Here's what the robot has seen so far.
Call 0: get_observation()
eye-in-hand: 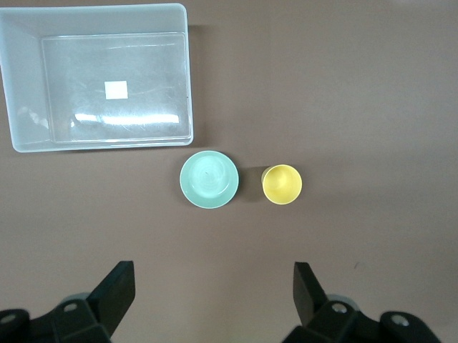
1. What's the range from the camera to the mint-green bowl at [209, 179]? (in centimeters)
60.8
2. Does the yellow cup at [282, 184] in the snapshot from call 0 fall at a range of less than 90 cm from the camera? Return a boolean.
true
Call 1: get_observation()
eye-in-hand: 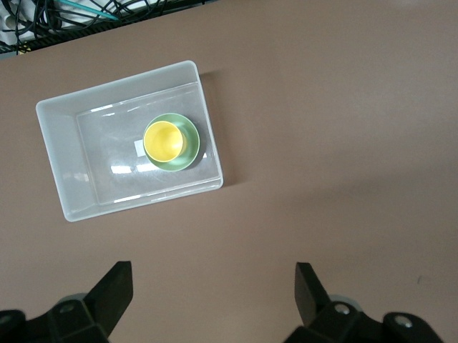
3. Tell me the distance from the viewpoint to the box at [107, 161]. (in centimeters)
62.1
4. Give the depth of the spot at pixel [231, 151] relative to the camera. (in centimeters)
60.3
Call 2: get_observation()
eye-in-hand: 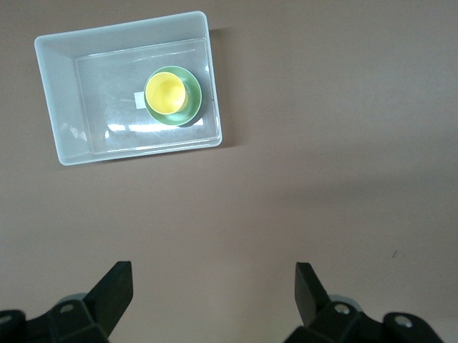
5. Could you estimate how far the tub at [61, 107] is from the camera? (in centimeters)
55.7
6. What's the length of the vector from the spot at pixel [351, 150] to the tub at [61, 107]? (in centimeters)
61.4
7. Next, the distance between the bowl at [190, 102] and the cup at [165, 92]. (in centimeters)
4.9
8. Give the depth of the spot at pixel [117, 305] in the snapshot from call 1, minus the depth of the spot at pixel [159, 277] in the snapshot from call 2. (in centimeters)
-53.0
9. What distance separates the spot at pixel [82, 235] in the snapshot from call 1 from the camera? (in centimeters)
63.5
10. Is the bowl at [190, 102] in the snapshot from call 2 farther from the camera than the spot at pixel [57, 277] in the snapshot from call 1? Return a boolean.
false
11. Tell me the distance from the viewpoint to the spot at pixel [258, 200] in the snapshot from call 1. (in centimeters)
60.5
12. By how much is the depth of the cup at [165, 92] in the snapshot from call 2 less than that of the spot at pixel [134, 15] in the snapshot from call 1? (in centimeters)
8.8
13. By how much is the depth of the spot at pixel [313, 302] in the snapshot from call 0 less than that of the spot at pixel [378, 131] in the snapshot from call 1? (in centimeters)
46.5
